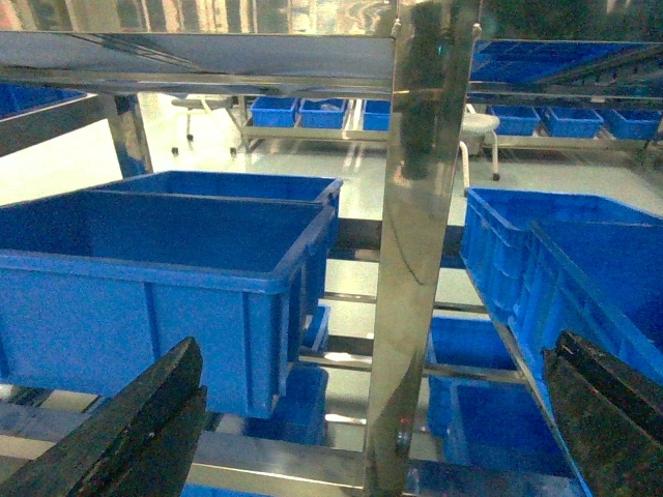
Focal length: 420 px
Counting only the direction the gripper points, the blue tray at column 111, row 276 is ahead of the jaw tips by 10.3 in.
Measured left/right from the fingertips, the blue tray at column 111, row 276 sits 8.9 in to the left.
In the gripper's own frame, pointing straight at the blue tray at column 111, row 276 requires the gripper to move down.
